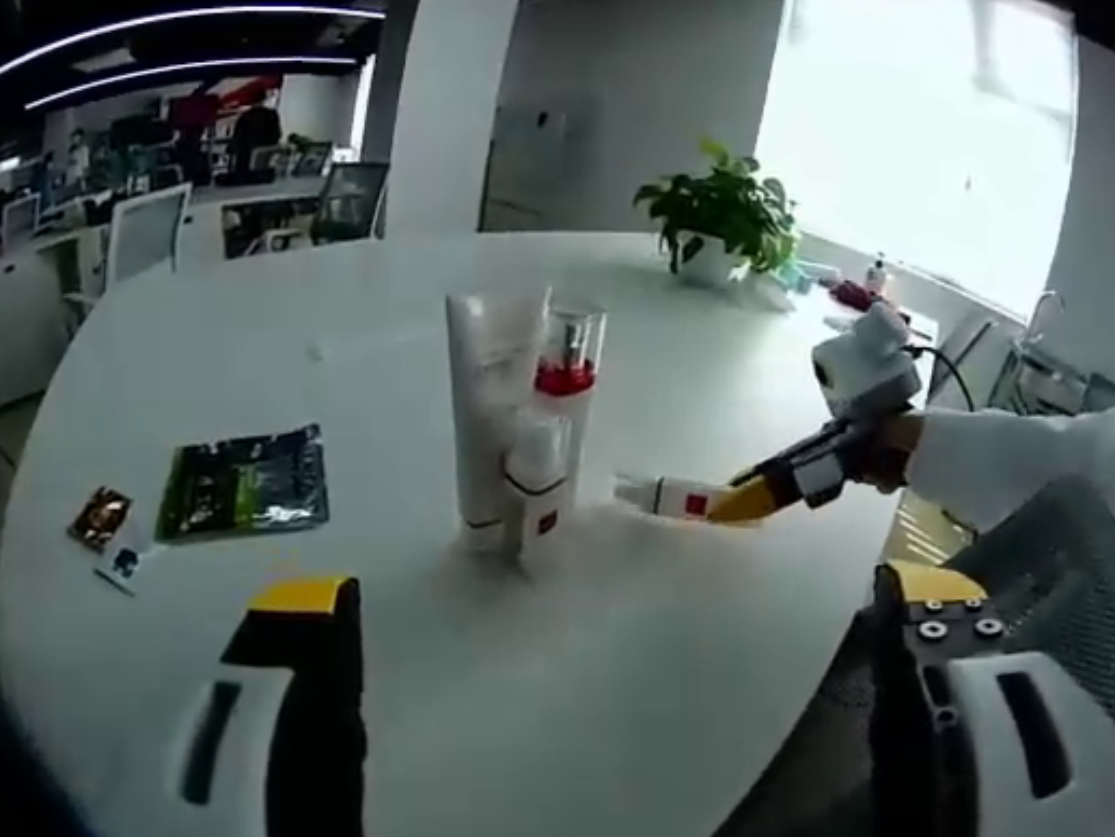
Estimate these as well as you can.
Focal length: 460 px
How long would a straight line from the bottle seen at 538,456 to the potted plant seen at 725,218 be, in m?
0.890 metres.
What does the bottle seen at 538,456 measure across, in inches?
1.4 inches.
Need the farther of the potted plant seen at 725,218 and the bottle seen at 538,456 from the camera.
The potted plant.
